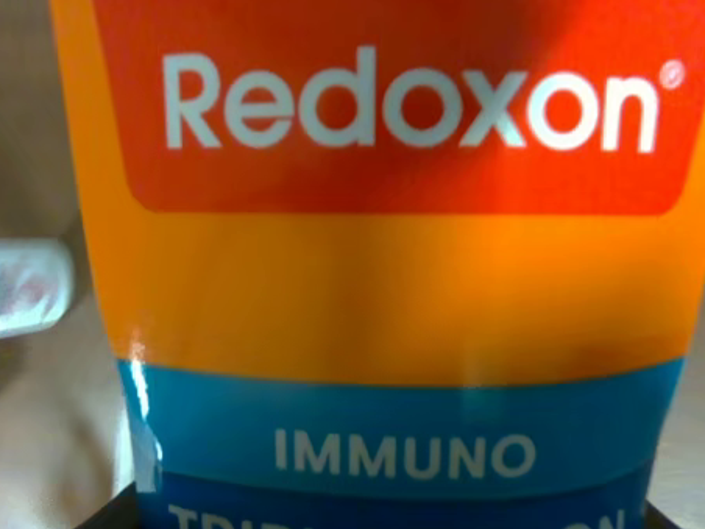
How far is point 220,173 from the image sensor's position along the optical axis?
0.052 metres

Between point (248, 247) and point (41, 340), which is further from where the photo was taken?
point (41, 340)

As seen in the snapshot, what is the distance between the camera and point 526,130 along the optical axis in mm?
51

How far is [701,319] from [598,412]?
10.71 inches

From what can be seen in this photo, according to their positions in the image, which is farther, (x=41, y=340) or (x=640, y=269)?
(x=41, y=340)

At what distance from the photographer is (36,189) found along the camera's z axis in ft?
1.323

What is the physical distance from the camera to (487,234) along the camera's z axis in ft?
0.173

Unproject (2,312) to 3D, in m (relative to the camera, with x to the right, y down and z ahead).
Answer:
(-0.238, 0.033, 0.342)

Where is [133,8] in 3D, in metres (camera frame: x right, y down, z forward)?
(-0.021, -0.025, 0.049)

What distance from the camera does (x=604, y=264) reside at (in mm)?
54

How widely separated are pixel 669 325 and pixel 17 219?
1.546ft

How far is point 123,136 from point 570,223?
0.156ft

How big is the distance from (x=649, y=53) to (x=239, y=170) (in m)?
0.042

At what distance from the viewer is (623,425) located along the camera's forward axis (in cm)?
5.8

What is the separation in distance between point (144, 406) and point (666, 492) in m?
0.320

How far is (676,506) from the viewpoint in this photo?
281 millimetres

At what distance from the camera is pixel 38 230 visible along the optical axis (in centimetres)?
40.4

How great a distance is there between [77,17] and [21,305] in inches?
14.57

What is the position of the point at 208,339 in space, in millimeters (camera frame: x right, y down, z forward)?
(-16, 8, 57)

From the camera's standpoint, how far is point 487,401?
5.6 cm
